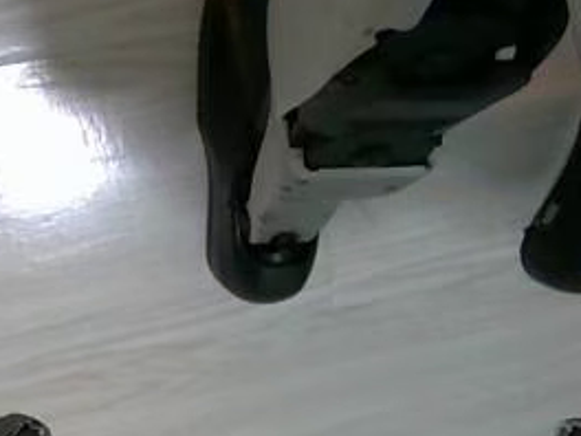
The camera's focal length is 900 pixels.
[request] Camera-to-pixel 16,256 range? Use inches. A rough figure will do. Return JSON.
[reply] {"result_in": 20}
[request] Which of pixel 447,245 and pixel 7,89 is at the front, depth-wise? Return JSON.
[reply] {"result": "pixel 7,89"}
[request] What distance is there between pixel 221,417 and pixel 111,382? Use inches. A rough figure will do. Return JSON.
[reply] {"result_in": 3}
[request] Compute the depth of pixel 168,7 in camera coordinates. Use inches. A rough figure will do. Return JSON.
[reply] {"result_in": 20}
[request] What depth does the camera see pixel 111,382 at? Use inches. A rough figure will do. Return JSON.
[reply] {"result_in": 21}
